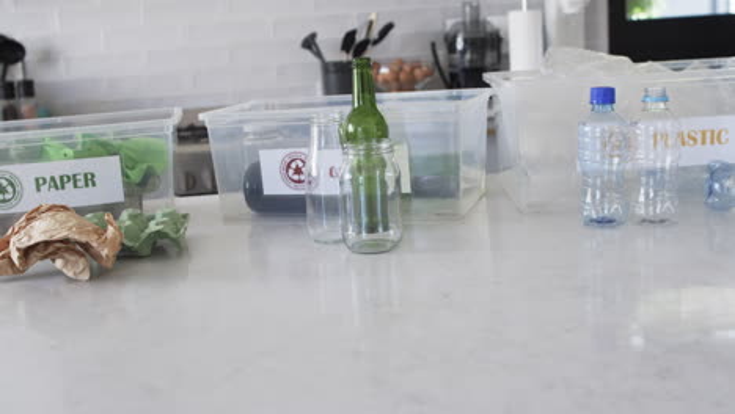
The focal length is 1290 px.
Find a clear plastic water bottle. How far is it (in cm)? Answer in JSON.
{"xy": [603, 162], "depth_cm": 186.2}
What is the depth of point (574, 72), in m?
1.91
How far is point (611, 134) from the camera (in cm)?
184.0
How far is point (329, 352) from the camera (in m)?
1.40
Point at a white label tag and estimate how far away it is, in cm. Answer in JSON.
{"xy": [294, 171], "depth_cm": 194.0}
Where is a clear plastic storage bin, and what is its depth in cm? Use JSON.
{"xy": [413, 127], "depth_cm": 189.5}
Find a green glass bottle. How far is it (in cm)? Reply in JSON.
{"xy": [368, 160], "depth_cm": 176.5}
